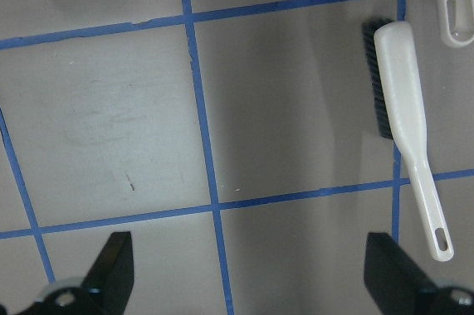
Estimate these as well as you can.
[request] How far must the arm move sideways so the gripper is aligned with the handle at (434, 224)? In m, please. Reply in plain English.
[reply] The sideways correction needed to align the end effector with the handle at (434, 224) is 0.223 m to the right.
[request] What depth would a depth sensor at the camera report for the handle at (434, 224)? In m, please. Reply in plain English.
[reply] The camera is separated from the handle at (434, 224) by 0.436 m.
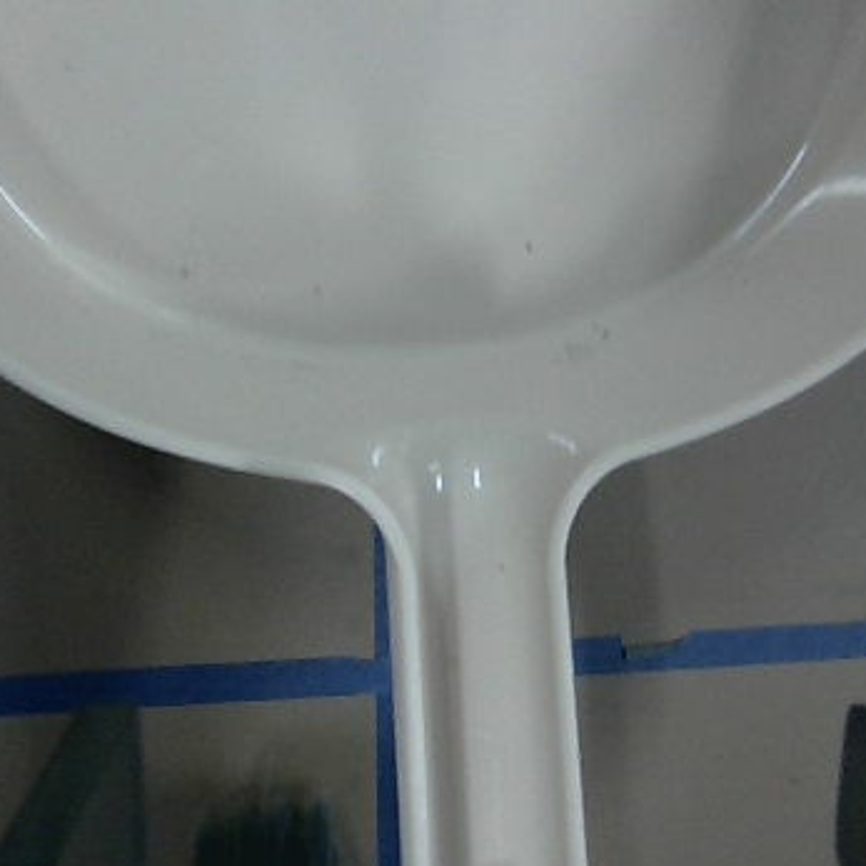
[request] What depth would a depth sensor at the camera report for the handle at (487, 727)? In m, please. Reply in plain English.
[reply] The camera is separated from the handle at (487, 727) by 0.198 m.
